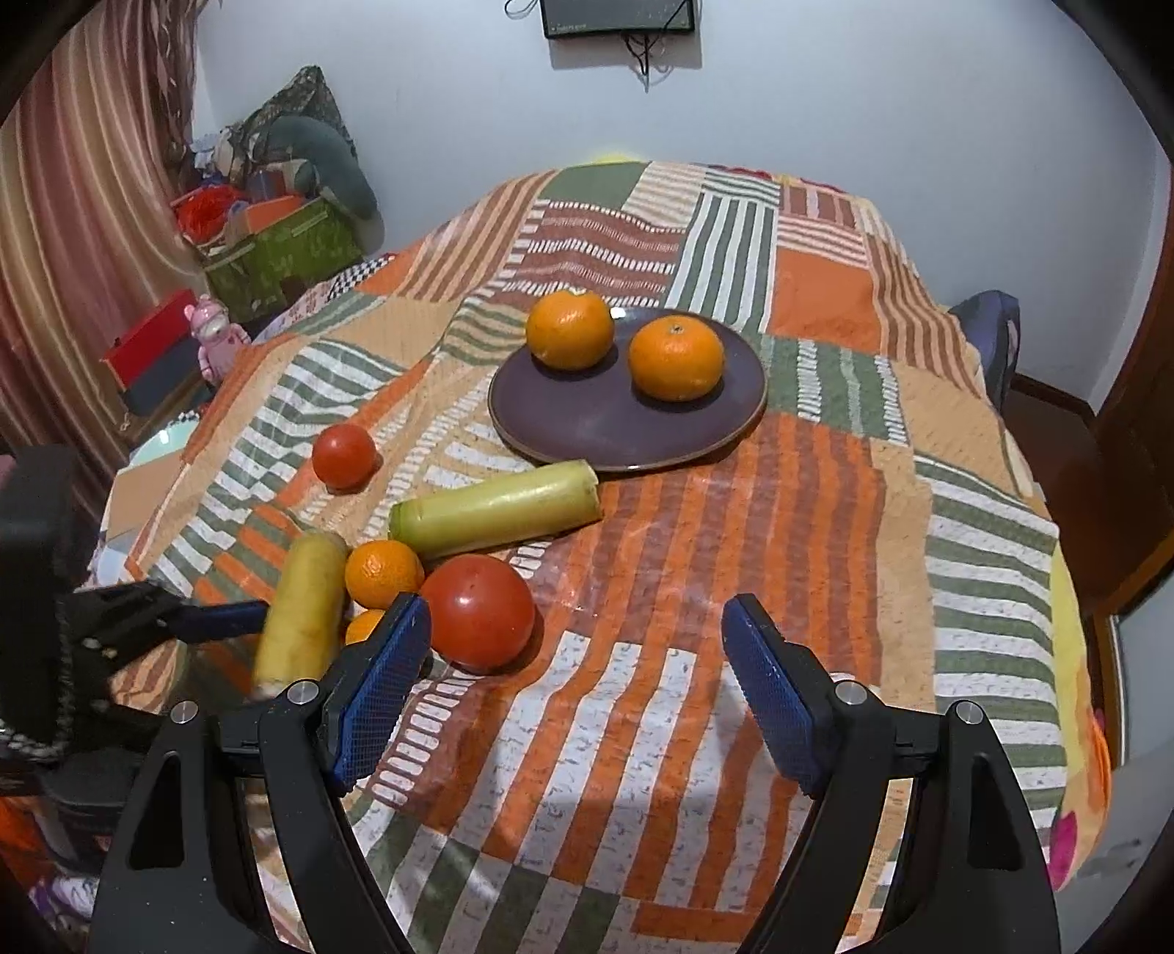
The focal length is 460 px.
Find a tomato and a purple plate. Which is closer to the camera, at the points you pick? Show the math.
Tomato: at (483, 610), depth: about 16.5 cm
Purple plate: at (552, 415), depth: about 30.9 cm
Depths: 16.5 < 30.9
Closer: tomato
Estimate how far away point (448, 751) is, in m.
0.143
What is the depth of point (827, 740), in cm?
6.1
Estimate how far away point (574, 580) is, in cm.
21.0
